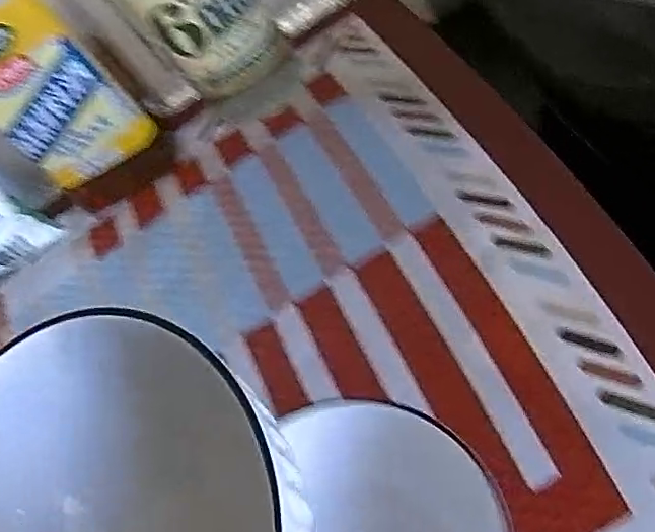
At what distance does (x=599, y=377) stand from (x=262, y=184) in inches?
8.55

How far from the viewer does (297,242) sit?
0.394 meters

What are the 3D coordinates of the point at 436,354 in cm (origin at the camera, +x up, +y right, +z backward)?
(-3.8, 4.8, -33.0)

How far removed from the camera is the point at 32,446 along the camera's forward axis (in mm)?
168

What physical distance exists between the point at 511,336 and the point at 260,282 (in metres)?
0.136

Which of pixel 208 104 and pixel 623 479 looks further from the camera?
pixel 208 104

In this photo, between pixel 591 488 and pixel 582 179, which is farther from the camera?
pixel 582 179

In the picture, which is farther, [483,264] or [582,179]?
[582,179]

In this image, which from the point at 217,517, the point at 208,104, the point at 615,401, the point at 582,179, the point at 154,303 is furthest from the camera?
the point at 208,104

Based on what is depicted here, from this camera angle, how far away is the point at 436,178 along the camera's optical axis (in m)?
0.381

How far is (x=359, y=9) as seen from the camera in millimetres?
479

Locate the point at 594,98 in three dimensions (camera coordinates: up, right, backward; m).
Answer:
(0.082, 0.123, -0.332)

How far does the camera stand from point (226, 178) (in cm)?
44.3

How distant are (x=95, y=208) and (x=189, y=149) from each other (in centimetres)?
7.1

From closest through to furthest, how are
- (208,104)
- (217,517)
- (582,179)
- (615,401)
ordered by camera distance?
(217,517)
(615,401)
(582,179)
(208,104)

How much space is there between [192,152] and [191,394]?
1.086 feet

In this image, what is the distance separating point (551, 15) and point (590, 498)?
0.199m

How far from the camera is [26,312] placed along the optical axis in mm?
456

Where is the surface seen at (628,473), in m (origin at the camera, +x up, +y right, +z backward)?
(-0.076, 0.118, -0.269)

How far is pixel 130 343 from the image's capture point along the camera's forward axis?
6.27 inches

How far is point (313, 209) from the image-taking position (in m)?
0.402

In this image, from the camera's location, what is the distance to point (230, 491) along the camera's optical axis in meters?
0.151

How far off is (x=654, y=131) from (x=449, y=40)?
20.2cm
